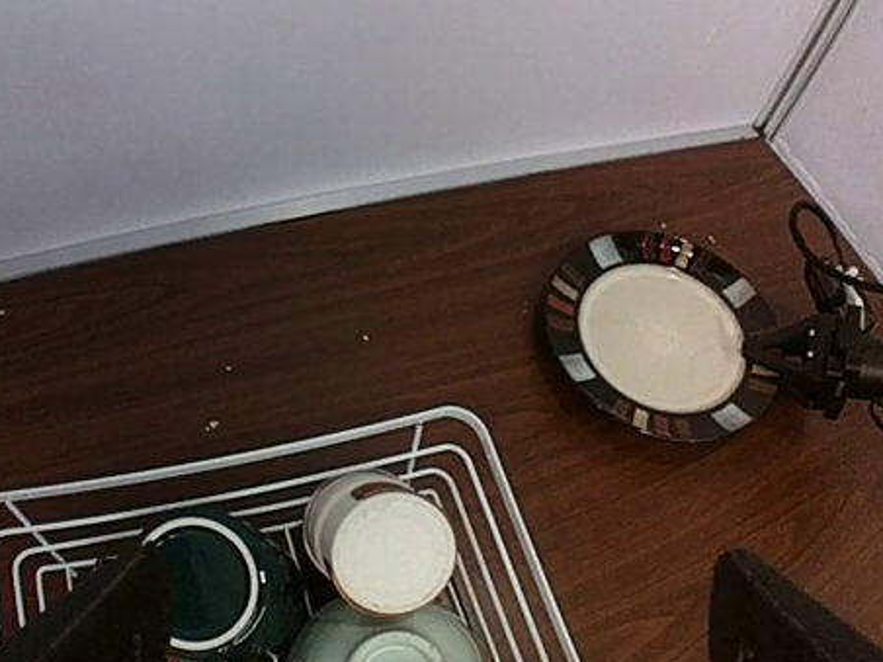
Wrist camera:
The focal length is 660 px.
Moving the dark green cup at x=241, y=610 over to the beige cup at x=383, y=541 requires a horizontal shift in the frame to the right.
The way the pale green bowl at x=352, y=655 must go, vertically in the frame, to land at the beige cup at x=383, y=541 is up.
As the camera sees it, getting the dark green cup at x=241, y=610 to the pale green bowl at x=352, y=655 takes a move of 5.2 centimetres right, 3.3 centimetres down and 1.5 centimetres forward.
